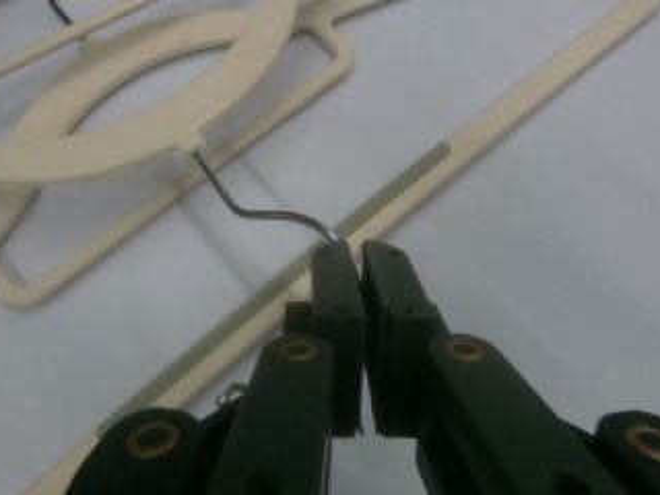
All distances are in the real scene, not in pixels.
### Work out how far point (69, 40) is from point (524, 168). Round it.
18 cm

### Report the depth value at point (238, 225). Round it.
16 cm

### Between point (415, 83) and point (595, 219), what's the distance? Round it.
9 cm

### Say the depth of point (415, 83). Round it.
18 cm

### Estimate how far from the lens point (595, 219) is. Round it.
17 cm

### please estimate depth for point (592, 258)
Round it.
16 cm

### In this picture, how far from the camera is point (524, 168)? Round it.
17 cm

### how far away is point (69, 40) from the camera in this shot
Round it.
17 cm

